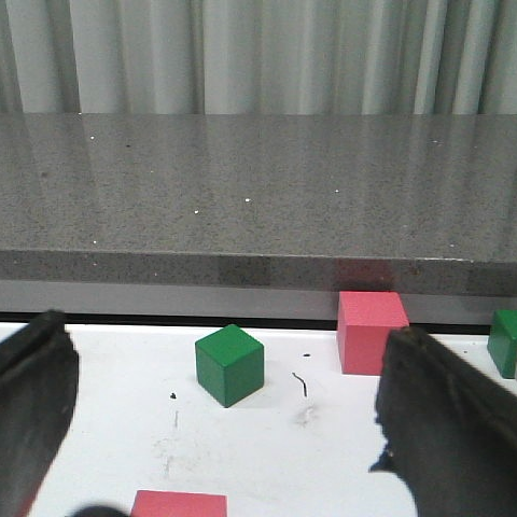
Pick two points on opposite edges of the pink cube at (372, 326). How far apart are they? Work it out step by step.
True span ≈ 8.2 cm
Edges: (371, 374), (373, 292)
Apparent span = √((373 − 371)² + (374 − 292)²) = 82 px
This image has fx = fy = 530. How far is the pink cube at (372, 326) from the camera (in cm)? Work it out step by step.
Distance from the camera = focal length × true span / apparent span = 530 × 8.2 / 82 = 53.0 cm
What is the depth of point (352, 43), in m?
1.094
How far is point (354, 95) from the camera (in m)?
1.134
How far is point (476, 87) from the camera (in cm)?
109.4
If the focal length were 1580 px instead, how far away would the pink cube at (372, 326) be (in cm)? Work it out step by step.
Distance from the camera = focal length × true span / apparent span = 1580 × 8.2 / 82 = 158.0 cm
